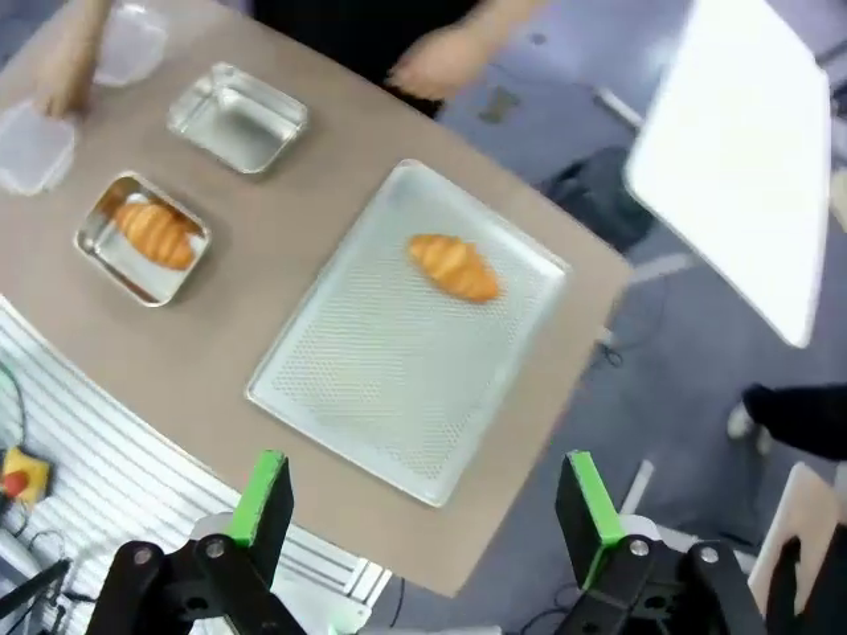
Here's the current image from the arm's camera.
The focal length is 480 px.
[INFO] the croissant at <451, 261> camera range: 629mm.
[INFO] the croissant at <451, 261> measured length: 126mm.
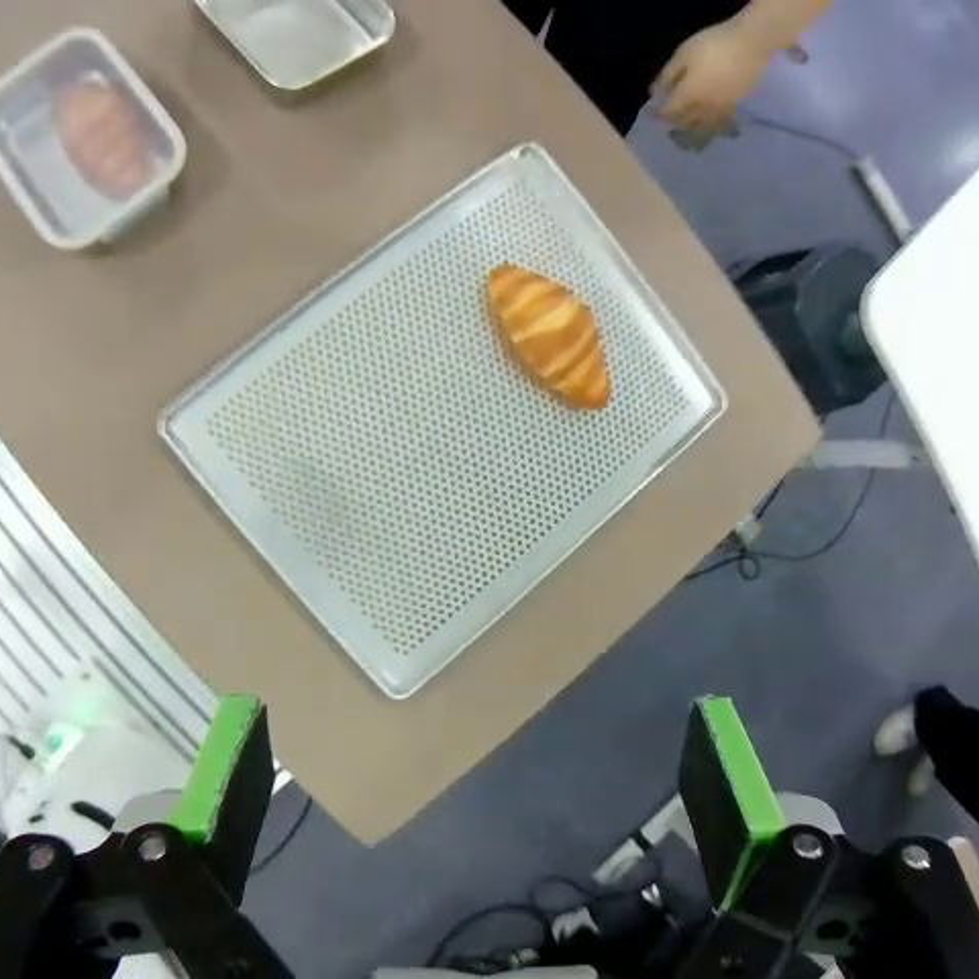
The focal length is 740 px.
[INFO] the perforated tray camera range: 599mm.
[INFO] the bread at <545, 325> measured length: 138mm.
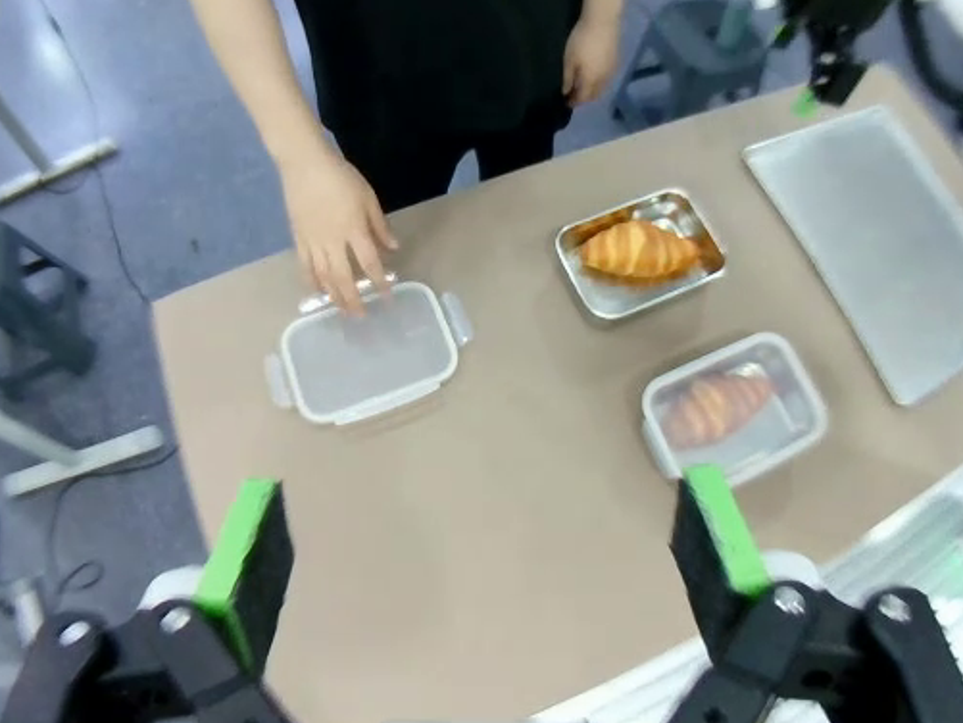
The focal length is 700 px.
[INFO] the container at <758, 441> camera range: 737mm.
